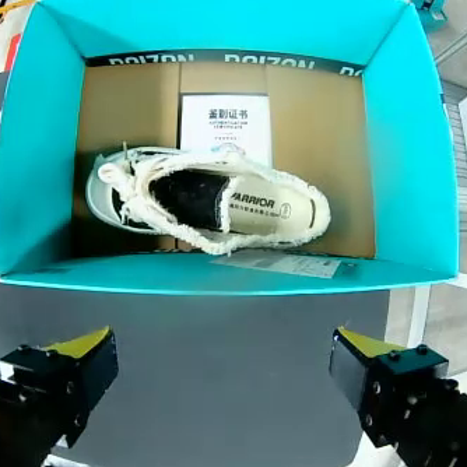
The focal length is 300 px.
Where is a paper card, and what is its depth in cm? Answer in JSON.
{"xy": [225, 122], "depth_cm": 34.4}
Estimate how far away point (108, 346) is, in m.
0.10
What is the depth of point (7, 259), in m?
0.21
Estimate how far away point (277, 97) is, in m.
0.34
